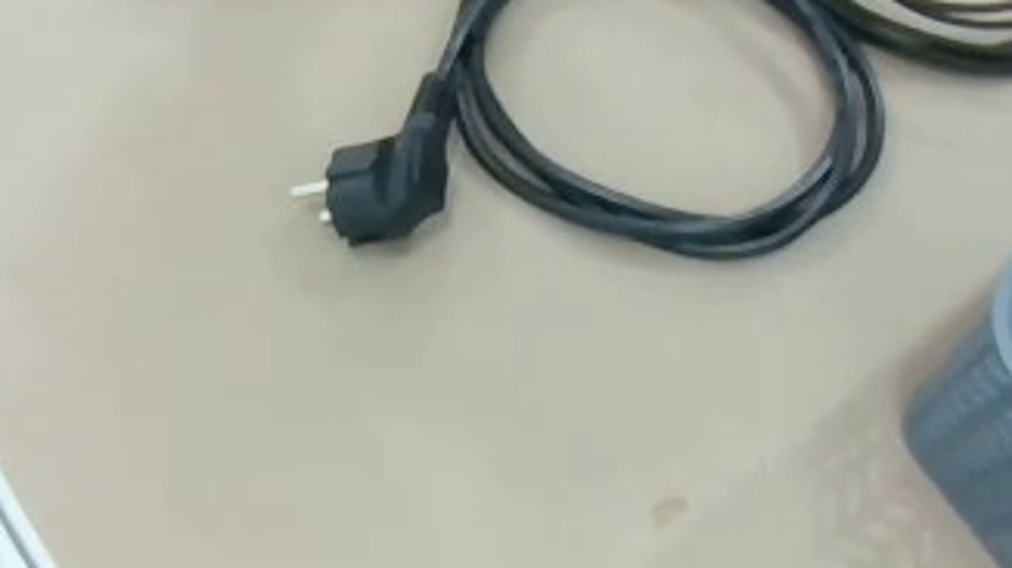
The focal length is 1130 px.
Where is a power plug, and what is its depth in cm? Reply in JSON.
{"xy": [389, 178], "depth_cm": 38.1}
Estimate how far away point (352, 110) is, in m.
0.422
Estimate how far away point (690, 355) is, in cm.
39.6
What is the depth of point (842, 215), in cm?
40.8
